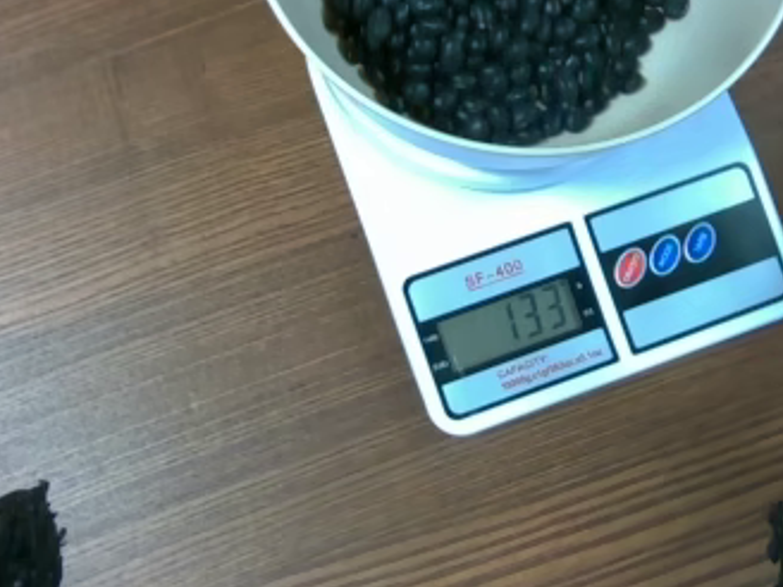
the display @ column 485, row 335 offset from the jaw tips along pointing direction = 176 mm
fingertip-to-display @ column 485, row 335 lateral offset = Right: 19 mm
the red button forward distance from tips along the gripper's axis = 193 mm
